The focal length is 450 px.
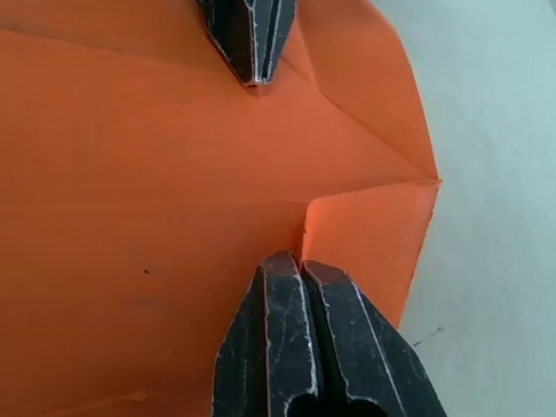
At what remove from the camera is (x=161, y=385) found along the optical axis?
0.284 ft

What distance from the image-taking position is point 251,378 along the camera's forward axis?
0.061 meters

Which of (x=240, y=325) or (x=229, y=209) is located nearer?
(x=240, y=325)

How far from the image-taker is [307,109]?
141mm

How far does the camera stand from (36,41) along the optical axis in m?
0.106

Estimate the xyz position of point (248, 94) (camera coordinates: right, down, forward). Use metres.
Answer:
(-0.009, -0.035, 0.138)

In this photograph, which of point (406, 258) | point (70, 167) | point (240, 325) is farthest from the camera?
point (406, 258)

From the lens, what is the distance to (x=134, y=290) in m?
0.093

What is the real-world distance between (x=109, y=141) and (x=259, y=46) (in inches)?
2.22

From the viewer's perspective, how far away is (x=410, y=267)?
13.8cm

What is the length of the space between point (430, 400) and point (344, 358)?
13mm

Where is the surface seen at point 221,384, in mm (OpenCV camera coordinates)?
(-8, 25, 62)

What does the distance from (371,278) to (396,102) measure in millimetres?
80

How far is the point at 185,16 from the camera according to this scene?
0.144 meters

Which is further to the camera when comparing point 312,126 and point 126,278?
point 312,126

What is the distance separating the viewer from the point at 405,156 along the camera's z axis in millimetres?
153

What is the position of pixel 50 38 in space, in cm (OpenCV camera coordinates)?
(-5.6, -4.2, 10.8)

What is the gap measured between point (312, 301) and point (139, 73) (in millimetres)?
80

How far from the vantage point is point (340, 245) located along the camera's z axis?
0.117 metres

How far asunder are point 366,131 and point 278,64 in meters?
0.038

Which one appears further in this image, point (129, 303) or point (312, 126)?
point (312, 126)

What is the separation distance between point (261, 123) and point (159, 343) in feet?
0.233

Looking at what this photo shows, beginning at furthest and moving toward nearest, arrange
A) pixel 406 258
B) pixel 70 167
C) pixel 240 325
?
pixel 406 258
pixel 70 167
pixel 240 325
